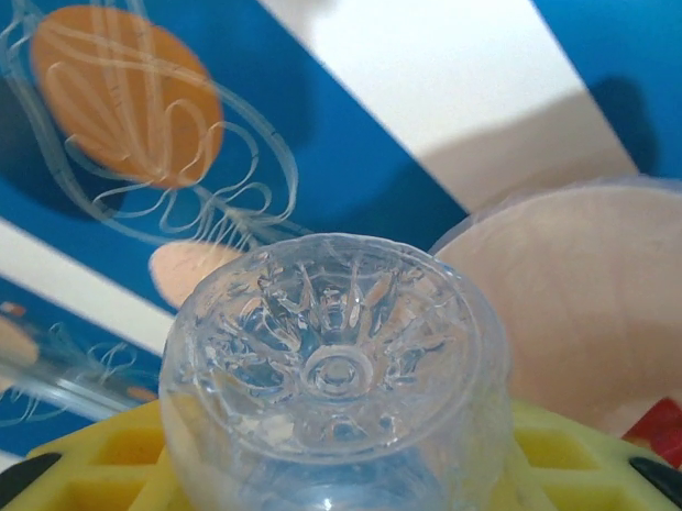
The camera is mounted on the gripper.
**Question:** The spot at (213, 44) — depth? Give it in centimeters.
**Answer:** The camera is separated from the spot at (213, 44) by 30.5 cm.

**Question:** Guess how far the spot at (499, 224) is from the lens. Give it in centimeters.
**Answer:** The distance from the camera to the spot at (499, 224) is 31.9 cm.

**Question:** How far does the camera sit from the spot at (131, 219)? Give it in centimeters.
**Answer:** The depth of the spot at (131, 219) is 45.5 cm.

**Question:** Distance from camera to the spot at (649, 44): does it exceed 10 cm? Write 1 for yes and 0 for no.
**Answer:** 1

